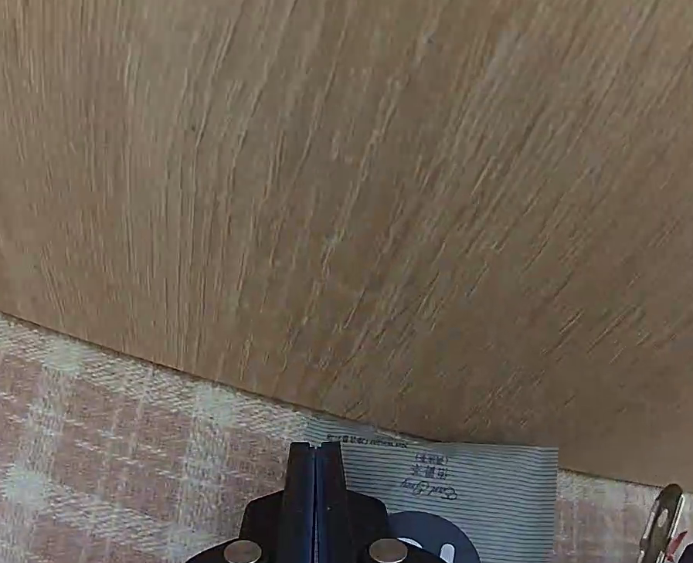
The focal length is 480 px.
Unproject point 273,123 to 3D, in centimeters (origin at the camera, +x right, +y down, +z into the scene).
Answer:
(-1.0, -2.3, 6.6)

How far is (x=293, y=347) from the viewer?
0.103 metres

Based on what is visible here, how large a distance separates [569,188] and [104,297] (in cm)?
9.6

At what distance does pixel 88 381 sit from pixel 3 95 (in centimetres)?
8.1

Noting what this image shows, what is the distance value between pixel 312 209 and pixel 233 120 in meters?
0.019

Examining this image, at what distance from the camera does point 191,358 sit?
113 mm

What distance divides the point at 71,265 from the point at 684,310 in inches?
5.12

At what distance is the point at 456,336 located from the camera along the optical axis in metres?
0.093

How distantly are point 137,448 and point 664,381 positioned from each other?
13.5 cm

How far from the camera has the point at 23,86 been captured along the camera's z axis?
61 mm

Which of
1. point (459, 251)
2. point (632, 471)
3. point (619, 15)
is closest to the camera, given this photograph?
point (619, 15)

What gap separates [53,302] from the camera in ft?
0.335

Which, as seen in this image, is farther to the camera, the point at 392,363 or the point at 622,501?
the point at 622,501

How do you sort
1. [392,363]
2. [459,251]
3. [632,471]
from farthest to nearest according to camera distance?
[632,471], [392,363], [459,251]

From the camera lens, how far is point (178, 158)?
0.071m

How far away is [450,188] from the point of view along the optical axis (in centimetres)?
7.0

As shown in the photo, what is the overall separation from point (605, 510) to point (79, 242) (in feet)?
0.578

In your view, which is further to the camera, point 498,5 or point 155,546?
point 155,546

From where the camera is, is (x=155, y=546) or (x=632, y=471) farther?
(x=632, y=471)

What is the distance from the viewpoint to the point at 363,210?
75 mm

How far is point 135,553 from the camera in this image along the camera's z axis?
0.313 ft

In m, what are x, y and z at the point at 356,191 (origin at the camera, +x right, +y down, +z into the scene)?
(0.002, -0.014, 0.073)

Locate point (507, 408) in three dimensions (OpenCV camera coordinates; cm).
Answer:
(4.0, 3.1, 11.0)
